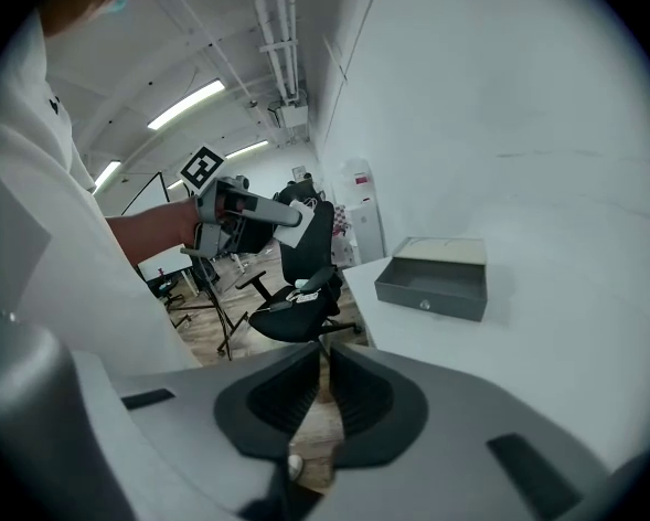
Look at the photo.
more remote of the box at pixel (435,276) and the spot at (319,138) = the spot at (319,138)
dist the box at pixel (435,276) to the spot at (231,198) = 47.1 centimeters
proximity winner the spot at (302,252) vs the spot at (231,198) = the spot at (231,198)
